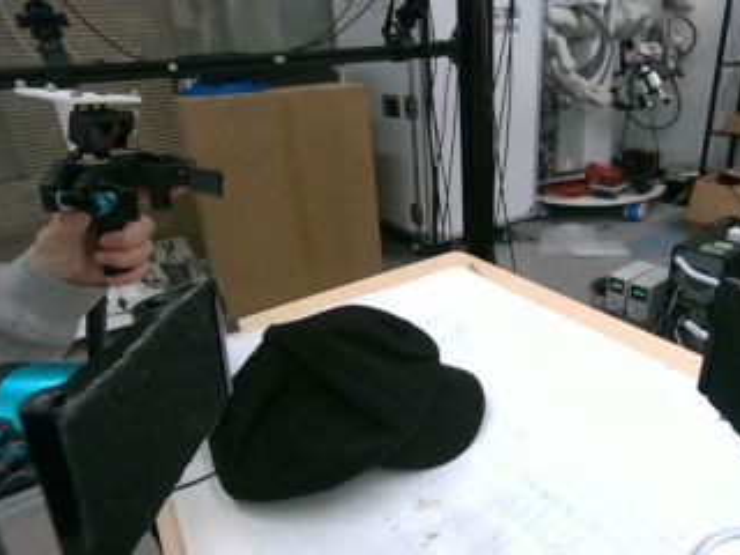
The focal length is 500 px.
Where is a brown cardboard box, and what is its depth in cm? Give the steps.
Location: (285, 137)
Endpoints: (199, 208), (376, 191)
Apparent span = √((376 − 199)² + (208 − 191)²) = 178 px
Physical span ≈ 81.4 cm
Depth = focal length × physical span ÷ apparent span = 500 × 81.4 ÷ 178 = 228.7 cm
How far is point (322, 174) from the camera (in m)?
2.281
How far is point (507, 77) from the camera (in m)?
2.939
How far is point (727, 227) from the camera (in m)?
1.926
